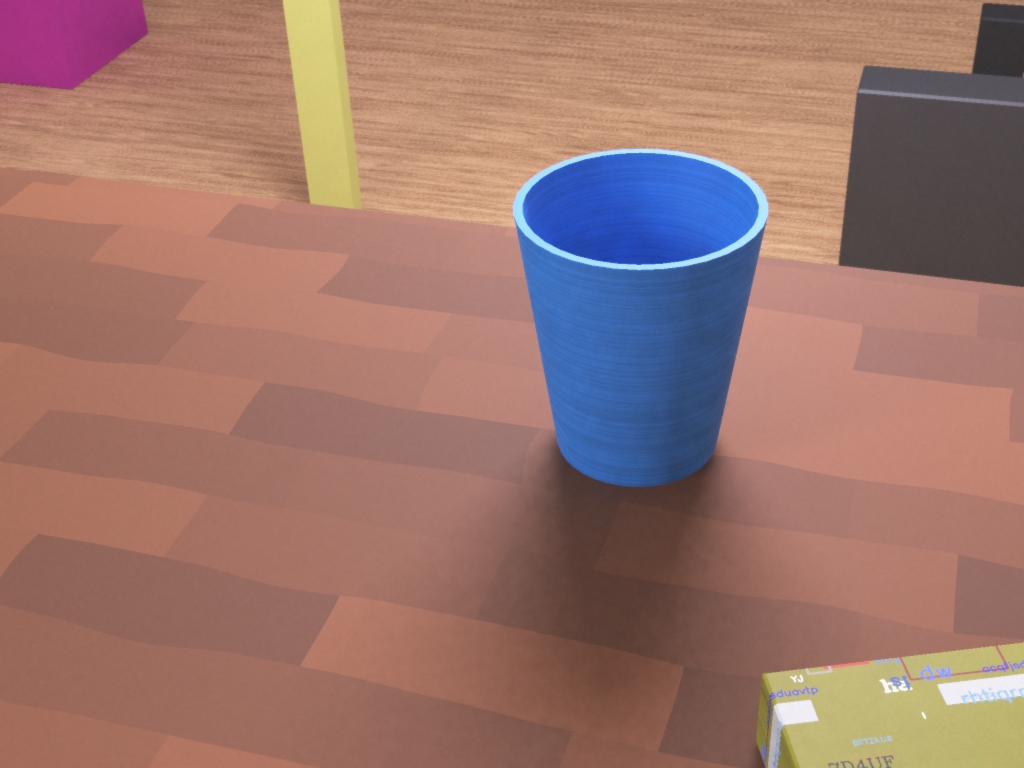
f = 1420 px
Tell me how far into the scene the surface at [395, 133] sits, measured from the camera.
A: 2.926 m B: 8.274 m C: 1.740 m D: 4.921 m
A

Identify the one closer to the camera: the surface at [356, 733] or the surface at [925, 126].
A: the surface at [925, 126] B: the surface at [356, 733]
B

distance camera the cup at [639, 323]
A: 0.451 m B: 0.310 m C: 0.214 m
A

How much more depth does the surface at [691, 144] have than the surface at [916, 673]?
A: 2.443 m B: 9.091 m C: 4.713 m D: 17.534 m
A

